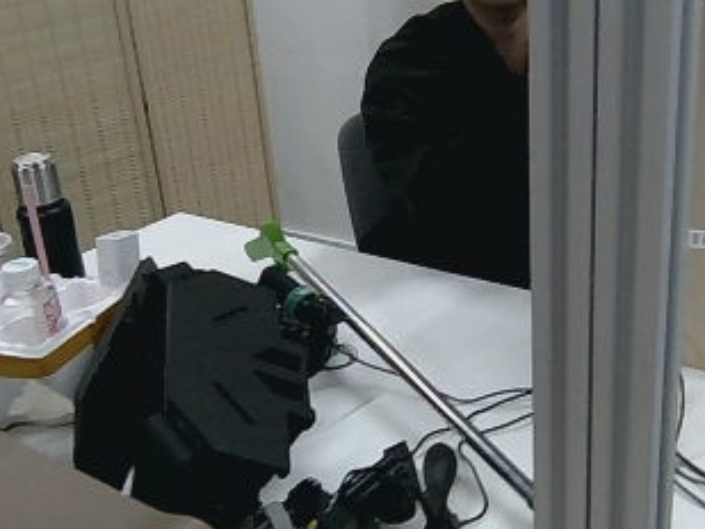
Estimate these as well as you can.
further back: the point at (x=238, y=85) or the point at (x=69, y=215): The point at (x=238, y=85)
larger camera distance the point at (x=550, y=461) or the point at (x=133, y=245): The point at (x=133, y=245)
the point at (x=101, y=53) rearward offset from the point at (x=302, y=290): 109 cm
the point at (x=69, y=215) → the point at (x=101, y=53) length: 107 cm
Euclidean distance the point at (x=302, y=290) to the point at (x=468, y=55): 47 cm
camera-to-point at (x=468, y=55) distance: 150 cm
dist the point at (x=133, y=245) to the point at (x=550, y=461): 84 cm
